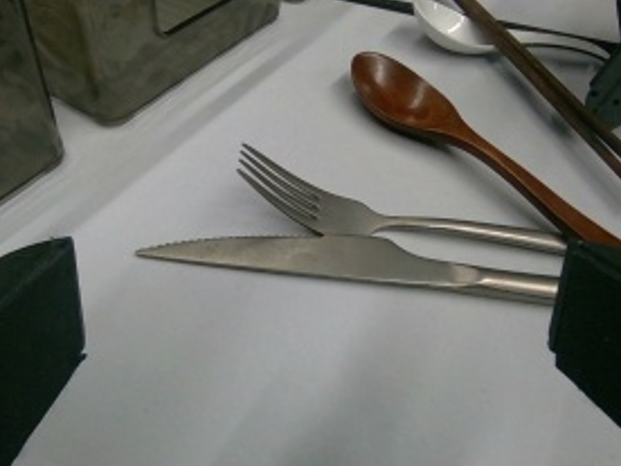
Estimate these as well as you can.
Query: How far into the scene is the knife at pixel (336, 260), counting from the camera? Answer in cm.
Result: 18.8cm or so.
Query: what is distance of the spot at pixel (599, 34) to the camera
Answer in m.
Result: Depth: 0.342m.
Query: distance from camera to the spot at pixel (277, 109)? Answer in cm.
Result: About 24.8cm.
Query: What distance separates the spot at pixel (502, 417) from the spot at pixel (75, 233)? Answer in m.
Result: Somewhere around 0.165m.
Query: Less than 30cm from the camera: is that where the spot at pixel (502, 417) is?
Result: Yes.
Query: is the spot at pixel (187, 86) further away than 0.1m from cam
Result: Yes.
